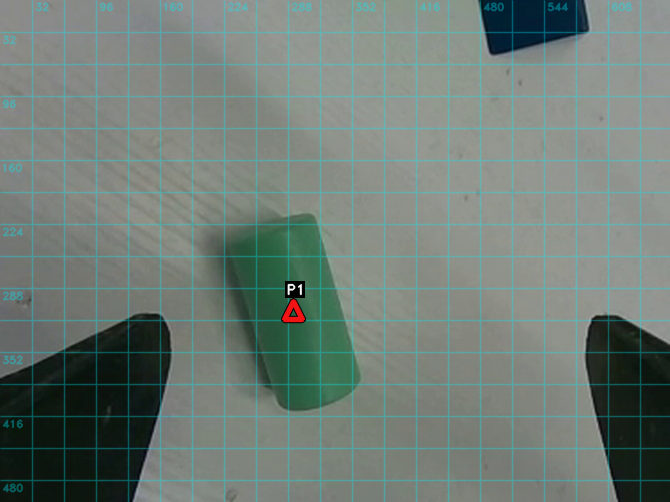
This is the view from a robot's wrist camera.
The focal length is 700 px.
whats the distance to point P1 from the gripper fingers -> 0.073 m
